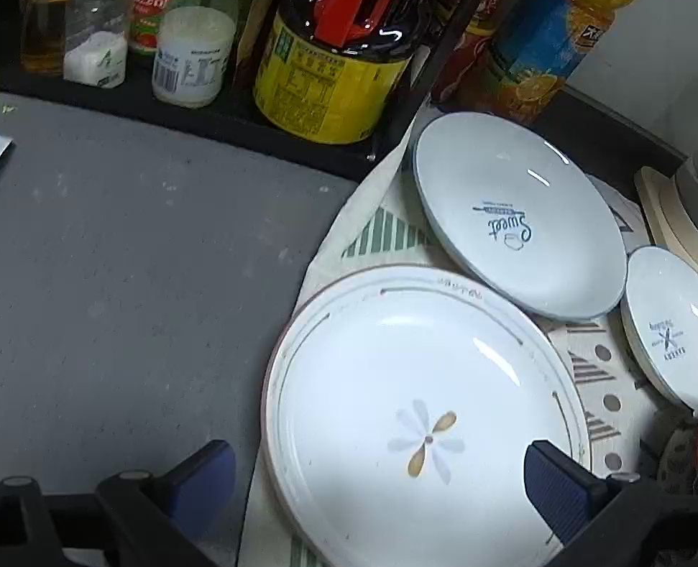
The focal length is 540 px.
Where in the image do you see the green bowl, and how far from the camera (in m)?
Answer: green bowl not found
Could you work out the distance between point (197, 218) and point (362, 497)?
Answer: 0.198 meters
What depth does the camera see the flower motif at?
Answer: 0.293 meters
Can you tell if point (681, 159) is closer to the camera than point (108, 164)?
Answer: no
